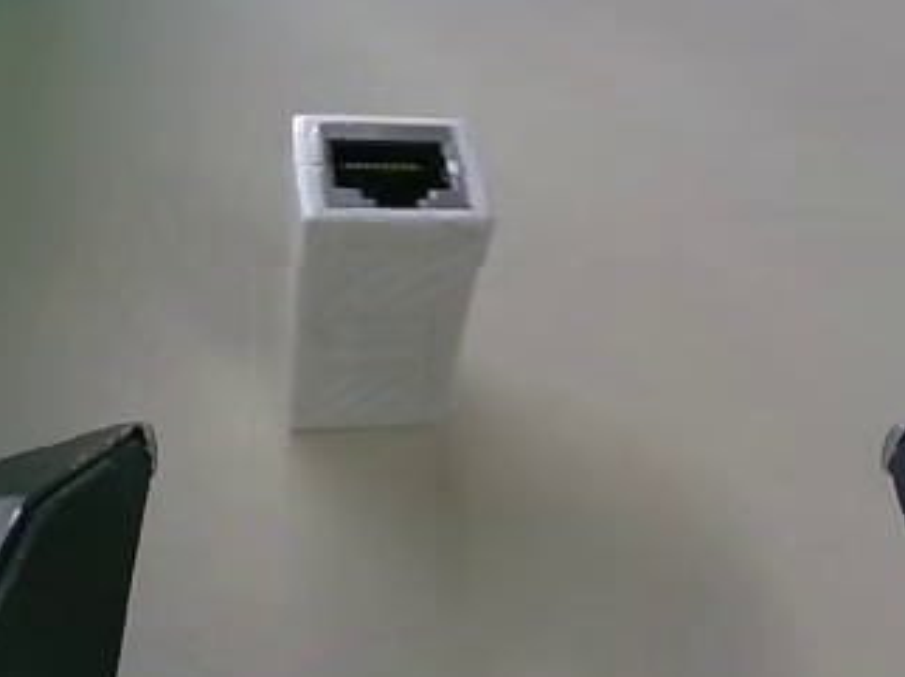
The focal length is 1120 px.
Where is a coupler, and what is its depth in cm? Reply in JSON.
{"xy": [389, 271], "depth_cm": 11.9}
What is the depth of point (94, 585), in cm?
8.5
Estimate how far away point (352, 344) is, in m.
0.13
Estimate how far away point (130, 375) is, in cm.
13.2
